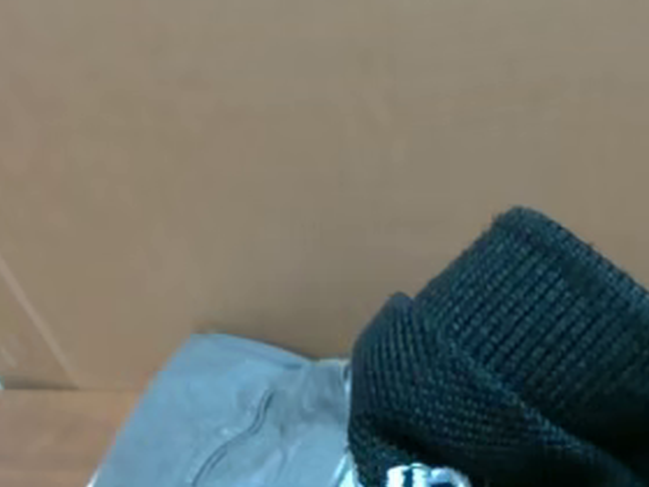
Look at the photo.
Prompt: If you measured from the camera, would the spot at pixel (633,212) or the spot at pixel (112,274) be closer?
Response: spot at pixel (633,212)

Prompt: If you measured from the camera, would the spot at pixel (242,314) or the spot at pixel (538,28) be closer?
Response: spot at pixel (538,28)

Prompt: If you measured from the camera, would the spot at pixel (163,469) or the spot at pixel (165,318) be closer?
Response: spot at pixel (163,469)

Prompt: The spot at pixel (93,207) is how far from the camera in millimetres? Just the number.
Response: 714

